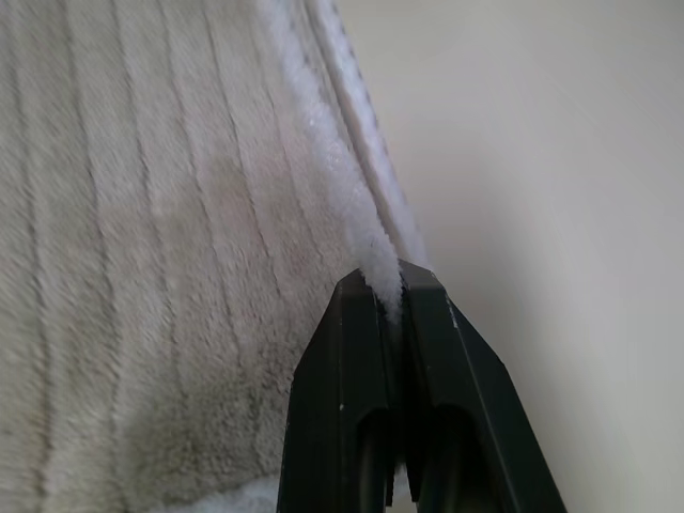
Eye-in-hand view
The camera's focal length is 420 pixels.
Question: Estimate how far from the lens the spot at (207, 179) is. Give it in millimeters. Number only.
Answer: 103

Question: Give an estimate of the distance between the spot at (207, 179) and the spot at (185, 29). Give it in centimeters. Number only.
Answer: 4.6

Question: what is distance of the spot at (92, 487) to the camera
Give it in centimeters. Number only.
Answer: 7.5

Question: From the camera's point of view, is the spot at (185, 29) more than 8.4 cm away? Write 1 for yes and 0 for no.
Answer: 1

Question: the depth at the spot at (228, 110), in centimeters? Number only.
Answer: 11.0

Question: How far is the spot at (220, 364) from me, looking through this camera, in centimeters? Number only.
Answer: 8.6

